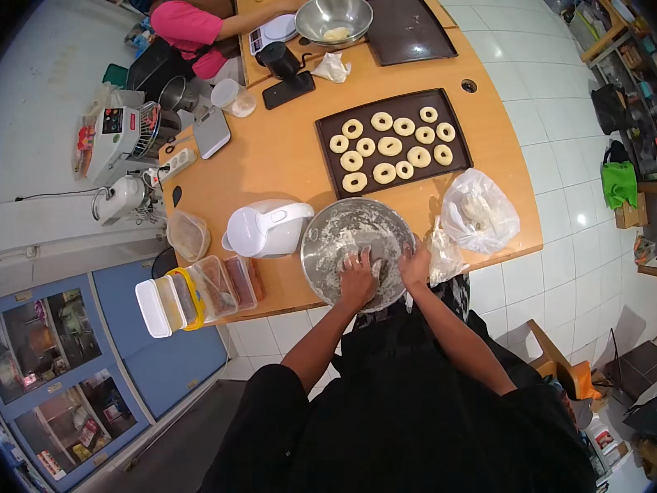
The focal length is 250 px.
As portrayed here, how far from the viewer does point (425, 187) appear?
0.602 metres

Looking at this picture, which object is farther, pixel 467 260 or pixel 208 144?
pixel 208 144

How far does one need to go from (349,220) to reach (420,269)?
0.233m

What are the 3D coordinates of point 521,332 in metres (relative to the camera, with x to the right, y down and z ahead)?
(1.194, 0.521, 1.160)

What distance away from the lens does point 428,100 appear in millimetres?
566

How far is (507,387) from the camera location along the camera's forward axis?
0.255 meters

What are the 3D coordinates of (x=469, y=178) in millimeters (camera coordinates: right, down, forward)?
(353, -175, 550)

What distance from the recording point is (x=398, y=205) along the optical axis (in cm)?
62.2

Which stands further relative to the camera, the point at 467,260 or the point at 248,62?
the point at 248,62

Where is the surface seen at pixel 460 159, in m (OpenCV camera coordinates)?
(0.334, -0.225, 0.557)

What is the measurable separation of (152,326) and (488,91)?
1.127 m

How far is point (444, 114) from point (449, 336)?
1.788ft

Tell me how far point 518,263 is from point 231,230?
144.2 centimetres

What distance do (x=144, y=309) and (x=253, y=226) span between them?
15.79 inches

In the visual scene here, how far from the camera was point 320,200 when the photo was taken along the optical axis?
0.676 m

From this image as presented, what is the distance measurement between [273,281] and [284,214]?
0.316 meters

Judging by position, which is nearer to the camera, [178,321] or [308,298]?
[178,321]

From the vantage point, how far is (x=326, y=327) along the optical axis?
0.498m

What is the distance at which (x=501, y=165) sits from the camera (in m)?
0.524

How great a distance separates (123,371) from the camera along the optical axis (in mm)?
799

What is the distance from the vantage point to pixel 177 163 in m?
0.754
